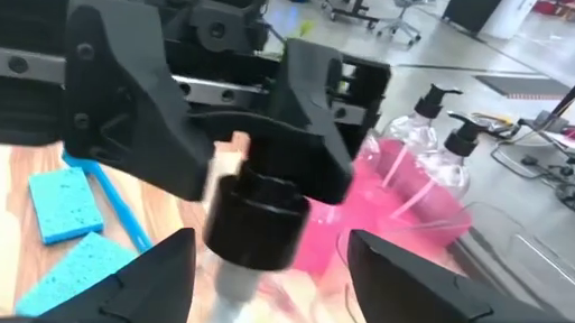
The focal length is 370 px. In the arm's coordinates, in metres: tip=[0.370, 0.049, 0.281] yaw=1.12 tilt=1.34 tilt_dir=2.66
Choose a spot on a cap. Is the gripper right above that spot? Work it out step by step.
Cap: pixel (254, 220)
Where the gripper would land: (270, 261)
Gap right in the picture ≈ -0.006 m
Gap up in the picture ≈ 0.008 m
Picture right, in the arm's axes = (cos(yaw), sin(yaw)) = (cos(1.12), sin(1.12)) = (0.436, 0.900)
Picture up, in the arm's axes = (-sin(yaw), cos(yaw)) = (-0.900, 0.436)
Move = gap right × picture right + gap up × picture up = -0.006 × (0.436, 0.900) + 0.008 × (-0.900, 0.436) = (-0.010, -0.002) m
New position = tip + move = (0.370, 0.049) + (-0.010, -0.002) = (0.360, 0.047) m
Length of the move = √((-0.010)² + (-0.002)²) = 0.010 m
Lined up (within 0.02 m)? 0.010 < 0.02, so yes
